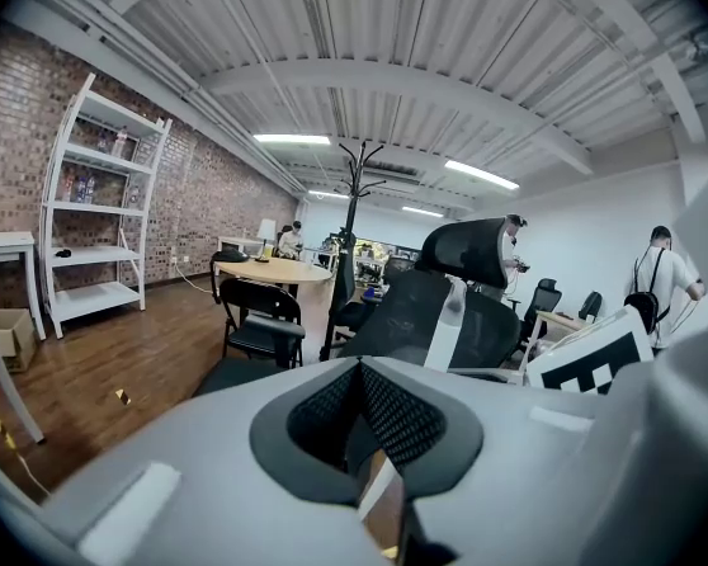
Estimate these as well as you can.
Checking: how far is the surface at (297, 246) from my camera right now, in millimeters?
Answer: ~3593 mm
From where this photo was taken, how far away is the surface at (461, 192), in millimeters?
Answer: ~4359 mm
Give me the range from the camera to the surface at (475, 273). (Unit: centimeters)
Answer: ~42.8 cm
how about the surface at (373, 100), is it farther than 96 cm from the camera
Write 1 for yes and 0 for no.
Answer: 1
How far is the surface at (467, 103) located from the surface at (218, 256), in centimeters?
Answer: ~274.4 cm
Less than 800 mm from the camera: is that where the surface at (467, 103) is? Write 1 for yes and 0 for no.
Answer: 0
